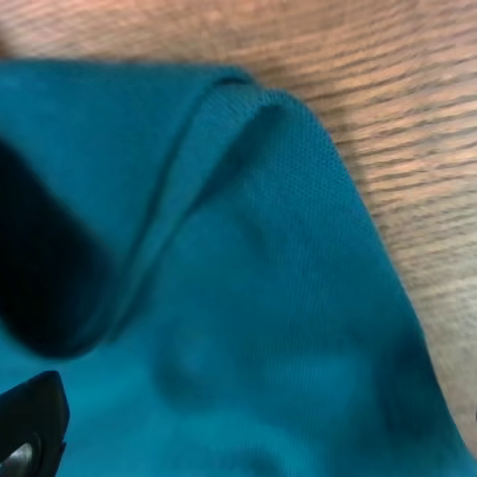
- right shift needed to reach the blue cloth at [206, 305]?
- no
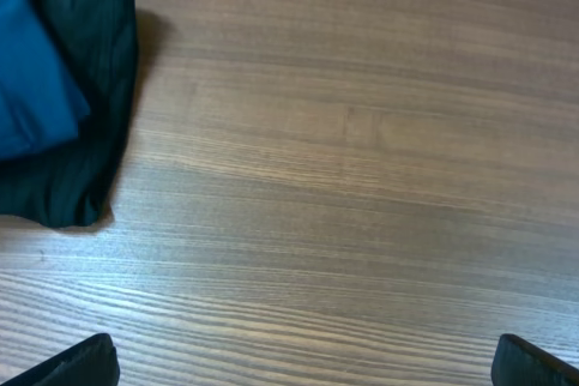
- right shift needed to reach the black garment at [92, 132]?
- no
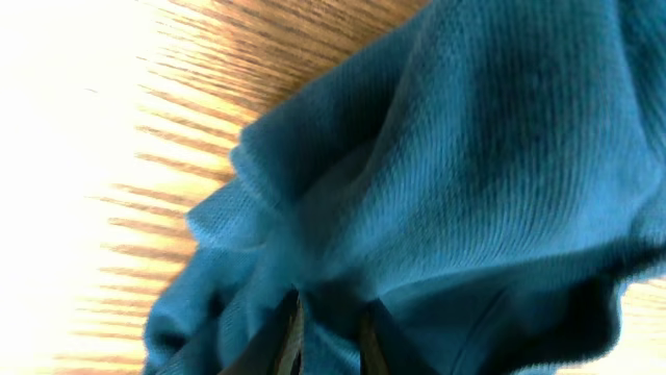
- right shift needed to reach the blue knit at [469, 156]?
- yes
